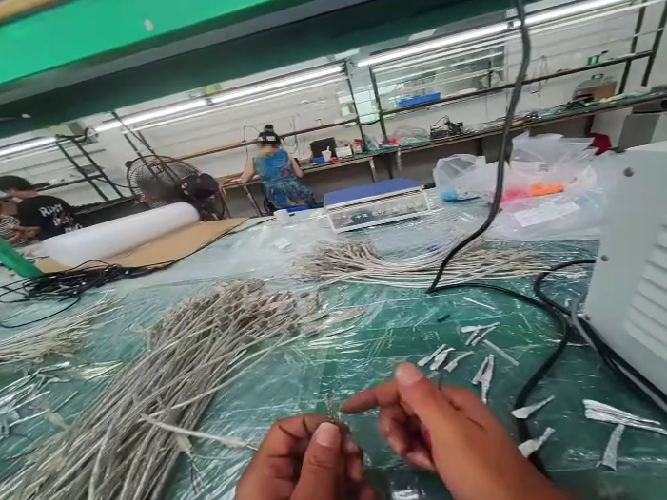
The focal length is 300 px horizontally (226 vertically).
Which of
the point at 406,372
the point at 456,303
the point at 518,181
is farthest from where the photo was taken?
the point at 518,181

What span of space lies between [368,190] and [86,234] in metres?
1.05

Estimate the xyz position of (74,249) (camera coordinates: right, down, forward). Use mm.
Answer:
(-922, 3, 1120)

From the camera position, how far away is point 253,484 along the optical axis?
146mm

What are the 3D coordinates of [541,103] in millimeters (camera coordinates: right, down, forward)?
(1945, -1789, 3029)

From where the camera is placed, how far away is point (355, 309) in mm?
477

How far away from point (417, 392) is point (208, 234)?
1175 millimetres

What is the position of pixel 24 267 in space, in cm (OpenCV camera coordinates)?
(-104.7, 8.4, 106.0)

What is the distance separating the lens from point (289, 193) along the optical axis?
8.789 ft

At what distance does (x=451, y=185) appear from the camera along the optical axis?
0.88m

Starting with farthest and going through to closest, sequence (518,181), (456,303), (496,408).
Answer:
(518,181), (456,303), (496,408)

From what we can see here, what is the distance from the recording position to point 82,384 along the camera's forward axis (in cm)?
44.7

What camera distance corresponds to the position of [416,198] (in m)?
0.86

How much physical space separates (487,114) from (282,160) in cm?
199.4

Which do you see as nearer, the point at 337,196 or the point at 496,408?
the point at 496,408

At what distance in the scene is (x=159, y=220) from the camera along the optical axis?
127.2 centimetres

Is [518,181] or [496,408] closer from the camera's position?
[496,408]

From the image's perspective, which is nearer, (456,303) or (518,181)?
(456,303)

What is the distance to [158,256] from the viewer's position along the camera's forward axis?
1.04 meters

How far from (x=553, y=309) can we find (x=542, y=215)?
356mm

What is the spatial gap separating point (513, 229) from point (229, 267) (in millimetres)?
684

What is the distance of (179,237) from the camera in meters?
1.22

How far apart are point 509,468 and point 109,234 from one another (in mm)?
1416
